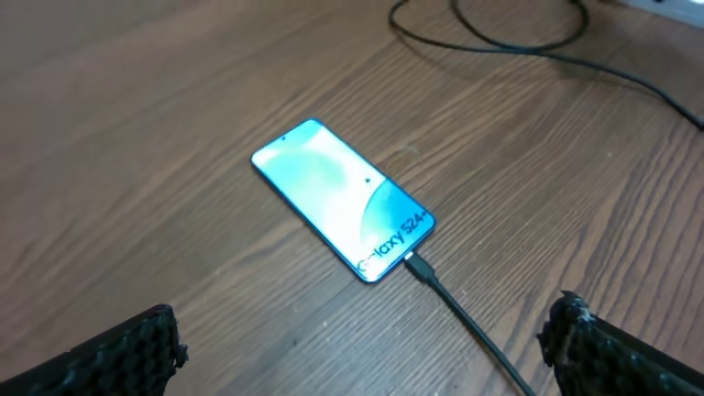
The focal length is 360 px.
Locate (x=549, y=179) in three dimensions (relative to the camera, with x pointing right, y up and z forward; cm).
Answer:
(16.6, 1.6, 30.1)

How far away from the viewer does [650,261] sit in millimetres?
257

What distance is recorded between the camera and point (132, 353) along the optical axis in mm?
75

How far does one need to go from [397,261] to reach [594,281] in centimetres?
14.0

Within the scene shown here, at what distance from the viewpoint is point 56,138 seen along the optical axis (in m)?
0.347

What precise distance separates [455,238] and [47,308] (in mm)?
298

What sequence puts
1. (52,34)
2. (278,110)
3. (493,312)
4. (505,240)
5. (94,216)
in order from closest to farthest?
(493,312), (505,240), (94,216), (278,110), (52,34)

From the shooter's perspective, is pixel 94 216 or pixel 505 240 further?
pixel 94 216

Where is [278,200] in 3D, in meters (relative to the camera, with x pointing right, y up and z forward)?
(-0.061, -0.001, 0.296)

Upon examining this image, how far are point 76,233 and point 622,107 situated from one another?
50.5 cm

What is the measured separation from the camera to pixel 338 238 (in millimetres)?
266

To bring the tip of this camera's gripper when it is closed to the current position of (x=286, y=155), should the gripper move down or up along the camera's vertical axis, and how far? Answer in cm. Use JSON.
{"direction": "up", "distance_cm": 7.2}

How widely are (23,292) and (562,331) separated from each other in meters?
0.339

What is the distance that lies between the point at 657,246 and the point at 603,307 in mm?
72

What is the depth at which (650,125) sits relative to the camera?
13.09 inches

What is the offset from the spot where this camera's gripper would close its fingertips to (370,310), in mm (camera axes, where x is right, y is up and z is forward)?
(12, -42, 148)

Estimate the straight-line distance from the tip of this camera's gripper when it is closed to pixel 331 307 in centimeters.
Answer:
15.6

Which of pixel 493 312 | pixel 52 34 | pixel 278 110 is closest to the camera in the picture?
pixel 493 312

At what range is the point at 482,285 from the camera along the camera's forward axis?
0.251 metres

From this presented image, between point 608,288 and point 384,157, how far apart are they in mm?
194

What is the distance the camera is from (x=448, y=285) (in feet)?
0.825

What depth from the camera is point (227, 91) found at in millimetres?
378

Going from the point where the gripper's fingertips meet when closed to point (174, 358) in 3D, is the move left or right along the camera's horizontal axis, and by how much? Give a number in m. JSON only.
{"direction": "left", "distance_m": 0.046}

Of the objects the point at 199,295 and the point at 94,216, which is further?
the point at 94,216

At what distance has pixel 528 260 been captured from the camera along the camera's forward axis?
0.855 ft

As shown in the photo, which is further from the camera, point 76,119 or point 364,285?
point 76,119

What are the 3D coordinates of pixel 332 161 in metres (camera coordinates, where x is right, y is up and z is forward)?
(-0.018, 0.033, 0.307)
